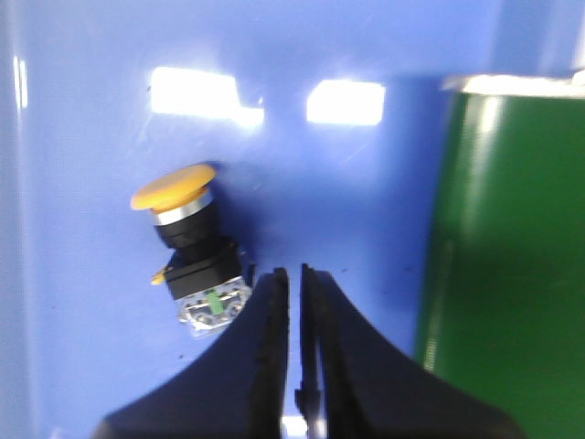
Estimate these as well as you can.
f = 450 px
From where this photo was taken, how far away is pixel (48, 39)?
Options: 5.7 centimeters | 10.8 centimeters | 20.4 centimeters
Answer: 20.4 centimeters
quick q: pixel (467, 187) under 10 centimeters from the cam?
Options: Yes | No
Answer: No
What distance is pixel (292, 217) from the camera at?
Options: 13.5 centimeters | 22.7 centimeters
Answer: 22.7 centimeters
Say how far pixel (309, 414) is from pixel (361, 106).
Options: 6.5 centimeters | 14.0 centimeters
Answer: 14.0 centimeters
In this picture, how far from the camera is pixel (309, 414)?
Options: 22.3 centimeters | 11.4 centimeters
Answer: 11.4 centimeters
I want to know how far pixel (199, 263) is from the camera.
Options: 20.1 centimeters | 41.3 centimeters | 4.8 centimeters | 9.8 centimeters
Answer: 20.1 centimeters
